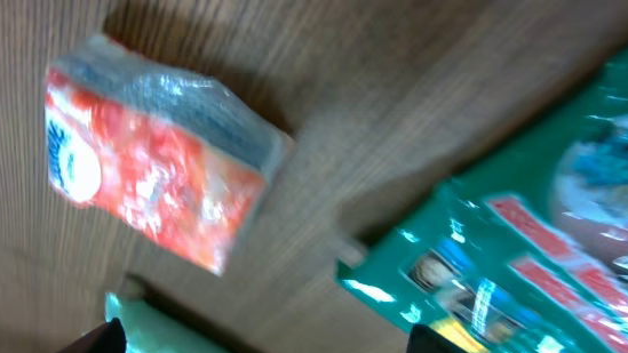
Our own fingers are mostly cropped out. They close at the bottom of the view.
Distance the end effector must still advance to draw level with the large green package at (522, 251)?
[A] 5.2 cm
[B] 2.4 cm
B
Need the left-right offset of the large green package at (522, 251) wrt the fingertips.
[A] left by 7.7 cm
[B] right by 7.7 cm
B
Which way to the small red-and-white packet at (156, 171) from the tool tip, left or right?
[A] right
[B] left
B
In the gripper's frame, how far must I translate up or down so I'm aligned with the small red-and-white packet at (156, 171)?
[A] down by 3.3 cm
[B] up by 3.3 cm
B
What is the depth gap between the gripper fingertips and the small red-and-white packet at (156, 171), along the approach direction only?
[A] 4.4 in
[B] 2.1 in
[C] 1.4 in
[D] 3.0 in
C
